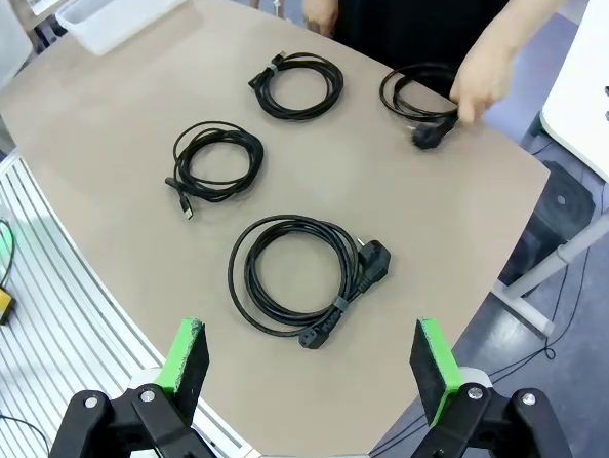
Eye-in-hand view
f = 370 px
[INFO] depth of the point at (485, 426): 0.08m
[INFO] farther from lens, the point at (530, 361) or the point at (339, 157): The point at (530, 361)
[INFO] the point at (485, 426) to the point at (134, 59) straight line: 0.86m
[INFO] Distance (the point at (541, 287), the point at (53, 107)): 1.75m
